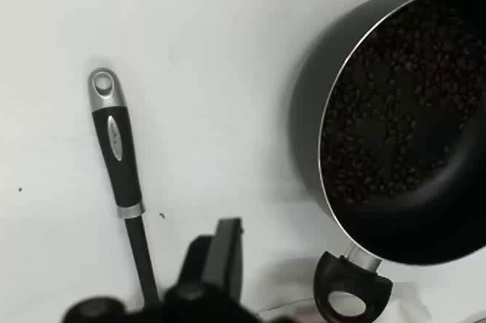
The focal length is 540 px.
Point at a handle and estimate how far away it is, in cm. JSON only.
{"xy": [342, 276], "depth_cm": 51.5}
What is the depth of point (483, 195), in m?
0.544
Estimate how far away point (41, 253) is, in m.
0.478
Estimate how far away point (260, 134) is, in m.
0.503
